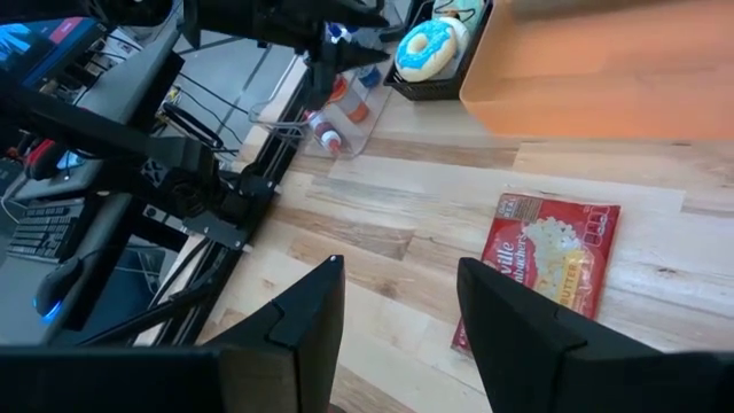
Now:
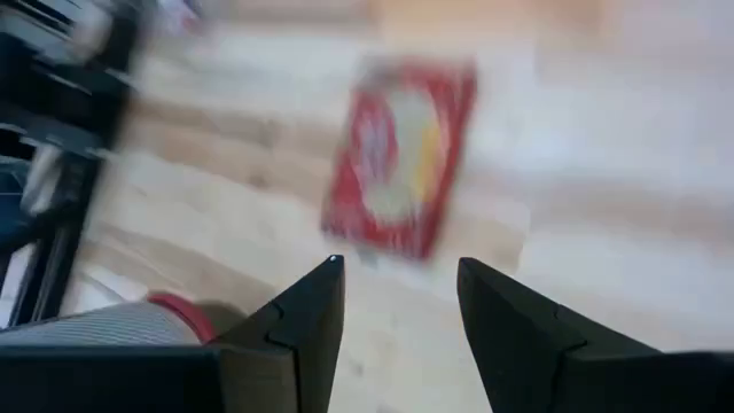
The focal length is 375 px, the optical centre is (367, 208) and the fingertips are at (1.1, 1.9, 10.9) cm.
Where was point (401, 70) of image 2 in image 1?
[542, 201]
